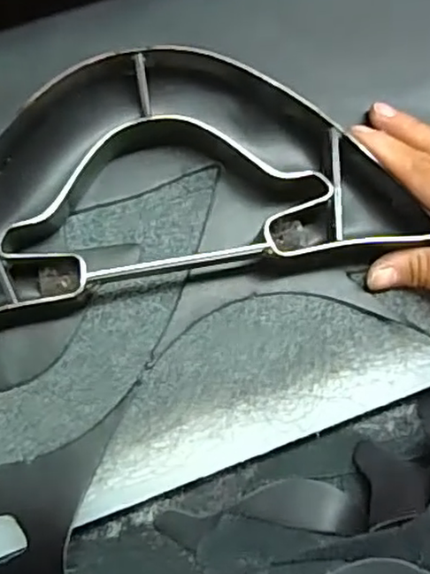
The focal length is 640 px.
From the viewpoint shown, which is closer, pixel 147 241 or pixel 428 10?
pixel 147 241

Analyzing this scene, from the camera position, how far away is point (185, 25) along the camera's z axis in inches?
15.45

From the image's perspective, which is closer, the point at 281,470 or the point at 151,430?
the point at 151,430

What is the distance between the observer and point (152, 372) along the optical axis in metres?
0.34

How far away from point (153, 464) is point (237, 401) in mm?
55

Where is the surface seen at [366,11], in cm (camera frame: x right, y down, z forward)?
(9.2, -16.6, 40.0)

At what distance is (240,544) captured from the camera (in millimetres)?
358

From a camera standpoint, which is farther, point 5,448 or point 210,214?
point 210,214

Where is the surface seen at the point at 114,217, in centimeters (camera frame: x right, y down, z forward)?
(-5.5, -3.7, 35.3)

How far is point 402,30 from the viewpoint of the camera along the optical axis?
395 millimetres

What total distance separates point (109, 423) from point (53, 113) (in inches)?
6.67

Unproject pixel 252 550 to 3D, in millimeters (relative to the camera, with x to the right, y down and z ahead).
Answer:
(21, 150, 357)

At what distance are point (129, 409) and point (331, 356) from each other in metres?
0.11

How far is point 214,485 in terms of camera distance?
365 millimetres

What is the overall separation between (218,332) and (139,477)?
8.7cm

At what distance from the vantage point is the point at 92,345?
33.7 cm

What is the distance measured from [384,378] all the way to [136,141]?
0.615ft

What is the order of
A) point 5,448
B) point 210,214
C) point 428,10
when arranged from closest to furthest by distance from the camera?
point 5,448 < point 210,214 < point 428,10

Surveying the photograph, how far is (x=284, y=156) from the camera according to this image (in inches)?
13.92

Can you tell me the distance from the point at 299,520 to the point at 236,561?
42 mm

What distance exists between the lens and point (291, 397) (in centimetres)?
34.3

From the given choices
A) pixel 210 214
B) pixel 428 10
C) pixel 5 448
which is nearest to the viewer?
pixel 5 448

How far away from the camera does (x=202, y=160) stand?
0.36 meters
